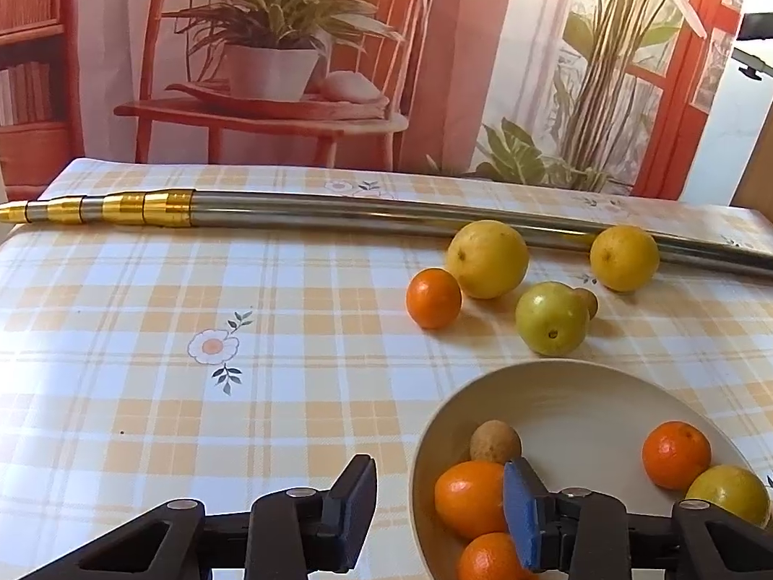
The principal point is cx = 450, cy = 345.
Question: xyz of the lemon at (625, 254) relative to the camera, in cm, axes x right, y down, z forward.
Answer: (14.8, -6.8, 40.3)

